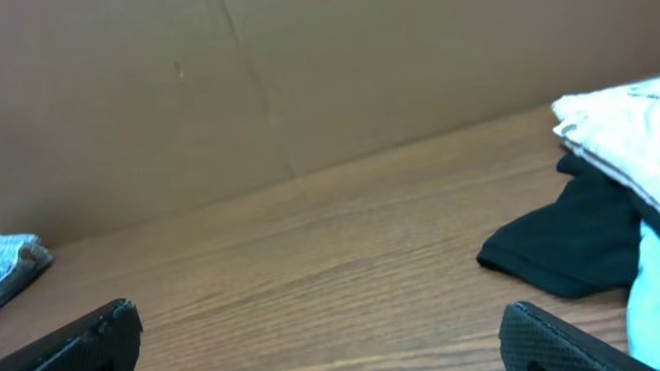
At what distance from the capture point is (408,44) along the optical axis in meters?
0.555

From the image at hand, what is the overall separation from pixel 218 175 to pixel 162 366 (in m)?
0.348

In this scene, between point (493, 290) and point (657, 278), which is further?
point (493, 290)

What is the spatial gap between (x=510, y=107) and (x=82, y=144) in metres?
0.690

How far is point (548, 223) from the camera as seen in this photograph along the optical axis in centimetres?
34.1

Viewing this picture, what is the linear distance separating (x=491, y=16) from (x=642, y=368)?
573 mm

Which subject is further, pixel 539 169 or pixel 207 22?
pixel 207 22

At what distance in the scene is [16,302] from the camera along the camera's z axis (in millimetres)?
585

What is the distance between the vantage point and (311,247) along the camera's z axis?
0.463 metres

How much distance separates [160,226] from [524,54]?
0.644 meters

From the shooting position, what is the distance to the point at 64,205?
2.238 feet

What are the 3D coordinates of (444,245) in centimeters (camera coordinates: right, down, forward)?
(11.5, 5.9, 39.0)

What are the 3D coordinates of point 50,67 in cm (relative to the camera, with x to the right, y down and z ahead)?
(-41.6, -17.6, 55.6)

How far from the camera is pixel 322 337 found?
0.337 m

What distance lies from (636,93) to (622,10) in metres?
0.177

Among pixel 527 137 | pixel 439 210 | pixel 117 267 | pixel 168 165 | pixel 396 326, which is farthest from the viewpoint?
pixel 168 165

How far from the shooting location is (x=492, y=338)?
0.936ft

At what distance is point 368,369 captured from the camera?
0.970 ft

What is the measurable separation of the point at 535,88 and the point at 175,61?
541 mm

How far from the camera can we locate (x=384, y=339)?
12.39 inches

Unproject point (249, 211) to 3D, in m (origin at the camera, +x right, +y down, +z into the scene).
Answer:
(-0.125, 0.041, 0.600)

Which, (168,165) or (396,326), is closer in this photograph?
(396,326)

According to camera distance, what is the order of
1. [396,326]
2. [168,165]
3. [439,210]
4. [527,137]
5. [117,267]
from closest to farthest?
[396,326] < [439,210] < [527,137] < [117,267] < [168,165]
